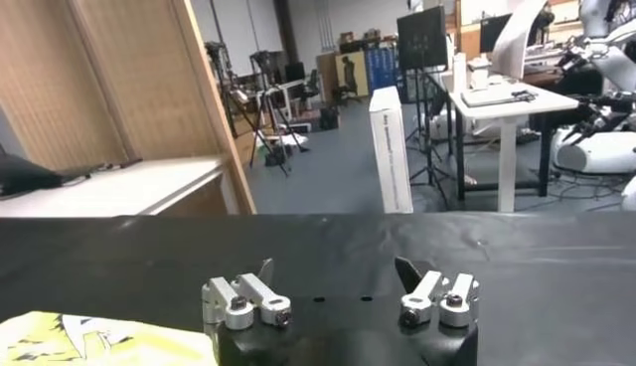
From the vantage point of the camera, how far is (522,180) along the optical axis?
237.2 centimetres

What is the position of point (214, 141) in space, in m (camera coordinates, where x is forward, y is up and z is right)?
(1.713, 0.250, -0.553)

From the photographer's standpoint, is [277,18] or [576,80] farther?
[277,18]

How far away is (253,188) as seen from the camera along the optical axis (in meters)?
3.431

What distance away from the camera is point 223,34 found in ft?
19.268

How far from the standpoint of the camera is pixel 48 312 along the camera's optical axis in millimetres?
549

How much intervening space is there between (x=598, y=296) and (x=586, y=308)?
28mm

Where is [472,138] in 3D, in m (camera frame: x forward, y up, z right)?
(3.386, 0.526, 1.588)

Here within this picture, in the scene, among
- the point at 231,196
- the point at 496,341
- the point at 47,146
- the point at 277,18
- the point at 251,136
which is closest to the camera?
the point at 496,341

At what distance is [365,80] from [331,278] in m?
6.356

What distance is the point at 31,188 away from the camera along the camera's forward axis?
4.819 ft

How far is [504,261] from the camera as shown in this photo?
1.492ft

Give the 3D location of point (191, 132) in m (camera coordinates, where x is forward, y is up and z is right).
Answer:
(1.714, 0.297, -0.674)

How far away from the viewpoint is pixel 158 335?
1.453 feet

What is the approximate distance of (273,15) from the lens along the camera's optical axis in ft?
21.307

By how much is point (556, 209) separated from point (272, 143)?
3.449 m

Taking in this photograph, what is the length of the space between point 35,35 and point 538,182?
10.475 feet

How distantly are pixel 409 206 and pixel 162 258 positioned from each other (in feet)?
3.119

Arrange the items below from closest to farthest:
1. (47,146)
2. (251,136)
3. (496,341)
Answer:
(496,341), (47,146), (251,136)

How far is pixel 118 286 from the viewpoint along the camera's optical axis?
22.85 inches

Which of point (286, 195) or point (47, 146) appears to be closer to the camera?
point (47, 146)

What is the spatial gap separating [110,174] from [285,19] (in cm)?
590.3

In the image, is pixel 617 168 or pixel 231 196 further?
pixel 617 168
